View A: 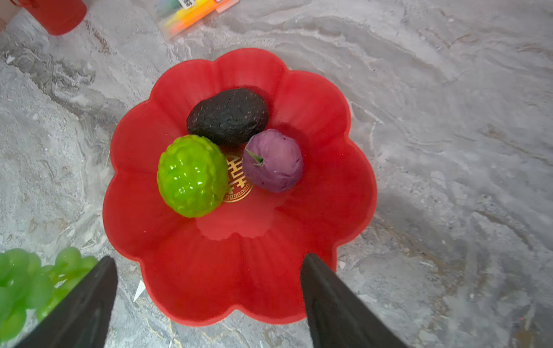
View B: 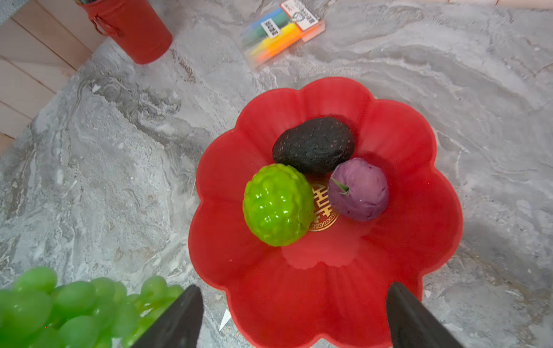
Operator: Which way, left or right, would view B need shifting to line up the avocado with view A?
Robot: left
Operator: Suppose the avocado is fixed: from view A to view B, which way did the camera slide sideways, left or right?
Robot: left
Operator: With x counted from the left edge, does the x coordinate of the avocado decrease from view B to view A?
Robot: yes
